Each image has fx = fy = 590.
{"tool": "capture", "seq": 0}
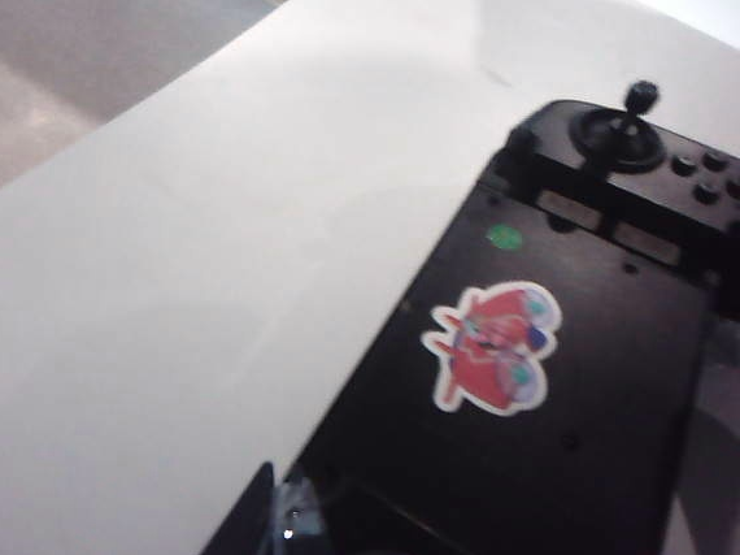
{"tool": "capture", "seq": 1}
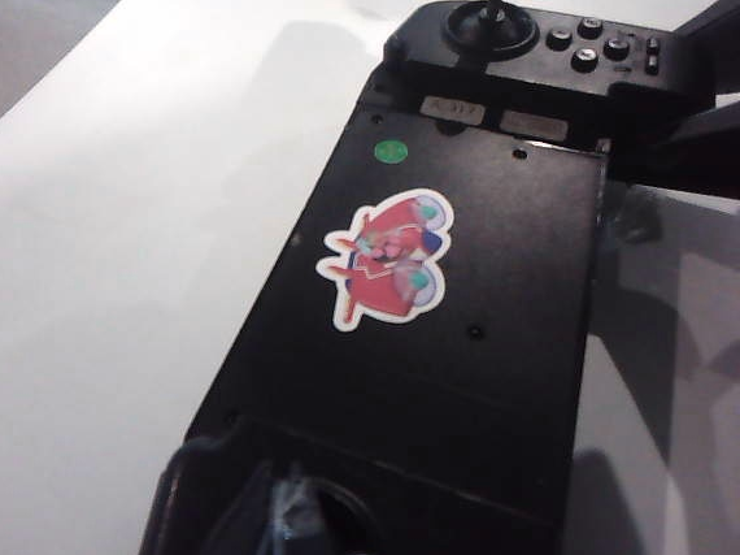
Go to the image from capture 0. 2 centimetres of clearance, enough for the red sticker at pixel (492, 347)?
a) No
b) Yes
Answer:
a
